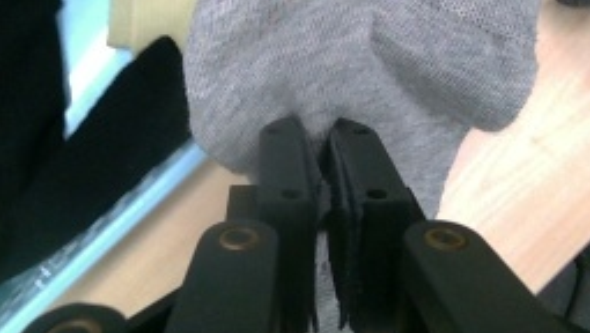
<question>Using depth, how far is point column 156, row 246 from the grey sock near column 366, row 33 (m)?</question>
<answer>Best guess: 0.188 metres.</answer>
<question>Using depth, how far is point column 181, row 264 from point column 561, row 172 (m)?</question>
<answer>Best guess: 0.219 metres.</answer>
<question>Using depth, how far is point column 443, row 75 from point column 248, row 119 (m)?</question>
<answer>Best guess: 0.047 metres.</answer>
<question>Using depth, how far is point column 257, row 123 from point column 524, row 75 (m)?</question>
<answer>Best guess: 0.063 metres.</answer>
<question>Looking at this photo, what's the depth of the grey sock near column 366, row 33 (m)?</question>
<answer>About 0.115 metres from the camera.</answer>
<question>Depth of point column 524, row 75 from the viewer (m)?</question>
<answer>Somewhere near 0.119 metres.</answer>
